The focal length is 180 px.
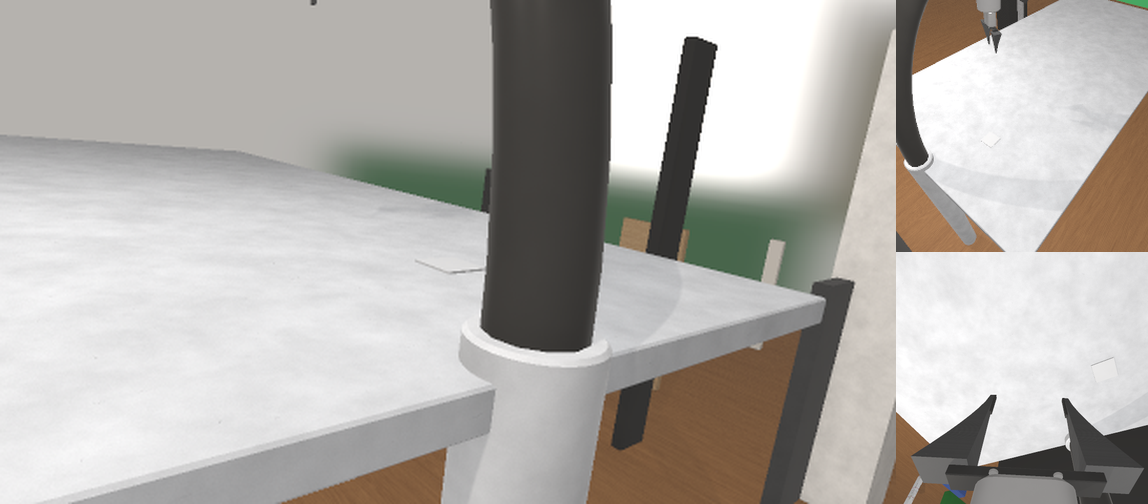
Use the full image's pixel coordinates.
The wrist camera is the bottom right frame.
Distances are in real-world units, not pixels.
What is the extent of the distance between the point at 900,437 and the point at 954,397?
6.688ft

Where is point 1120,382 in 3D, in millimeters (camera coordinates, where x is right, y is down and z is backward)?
(248, 13, -443)

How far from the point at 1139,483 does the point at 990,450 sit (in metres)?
0.55

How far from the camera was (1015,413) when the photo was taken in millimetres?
512

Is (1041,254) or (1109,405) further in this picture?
(1109,405)

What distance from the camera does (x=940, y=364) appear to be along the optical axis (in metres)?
0.44

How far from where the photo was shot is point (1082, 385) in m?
0.45

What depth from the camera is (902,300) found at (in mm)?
364

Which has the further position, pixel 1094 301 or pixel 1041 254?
pixel 1094 301

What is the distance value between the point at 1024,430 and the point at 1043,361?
0.781ft

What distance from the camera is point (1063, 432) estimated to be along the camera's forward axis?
54.5cm

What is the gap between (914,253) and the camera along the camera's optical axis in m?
0.32

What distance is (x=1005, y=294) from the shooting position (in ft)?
1.15

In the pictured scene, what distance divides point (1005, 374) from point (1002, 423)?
0.565 feet

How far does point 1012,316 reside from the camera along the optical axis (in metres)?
0.37

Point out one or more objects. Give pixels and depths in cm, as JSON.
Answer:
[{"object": "tile", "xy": [1104, 370], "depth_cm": 42.4}]

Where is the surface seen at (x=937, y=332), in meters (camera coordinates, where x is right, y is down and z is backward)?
(-0.182, -0.099, -0.395)
